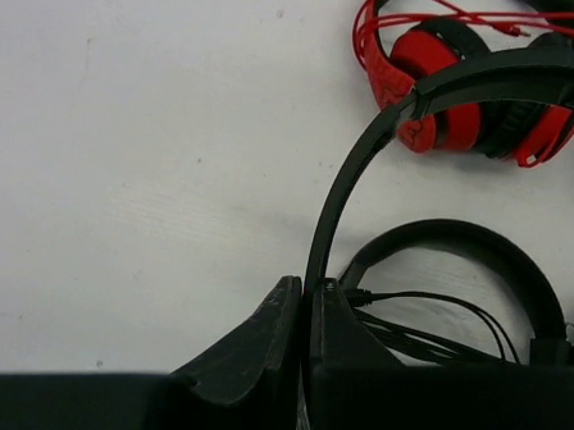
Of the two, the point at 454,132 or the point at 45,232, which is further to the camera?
the point at 45,232

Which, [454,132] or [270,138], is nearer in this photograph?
[454,132]

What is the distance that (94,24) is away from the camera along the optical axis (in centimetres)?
38.7

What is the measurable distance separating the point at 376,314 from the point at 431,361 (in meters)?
0.05

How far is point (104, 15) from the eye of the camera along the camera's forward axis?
0.39 meters

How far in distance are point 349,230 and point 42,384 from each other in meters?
0.33

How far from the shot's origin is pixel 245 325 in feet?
0.34

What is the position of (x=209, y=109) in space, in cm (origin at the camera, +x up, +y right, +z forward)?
(7.7, -5.6, 37.5)

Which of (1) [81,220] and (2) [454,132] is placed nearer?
(2) [454,132]

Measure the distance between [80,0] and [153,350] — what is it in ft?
0.87

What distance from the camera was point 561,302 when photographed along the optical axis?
347 mm

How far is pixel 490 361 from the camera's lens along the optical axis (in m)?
0.30

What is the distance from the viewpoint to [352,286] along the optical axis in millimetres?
308

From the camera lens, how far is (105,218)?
1.176ft

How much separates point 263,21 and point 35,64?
0.556 feet

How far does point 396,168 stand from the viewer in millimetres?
366

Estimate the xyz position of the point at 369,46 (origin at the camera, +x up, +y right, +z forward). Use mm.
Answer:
(113, 56, 335)

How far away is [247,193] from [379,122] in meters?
0.23

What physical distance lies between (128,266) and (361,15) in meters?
0.25

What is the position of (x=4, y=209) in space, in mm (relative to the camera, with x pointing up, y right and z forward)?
(4, -194, 360)

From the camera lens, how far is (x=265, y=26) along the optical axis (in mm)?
389
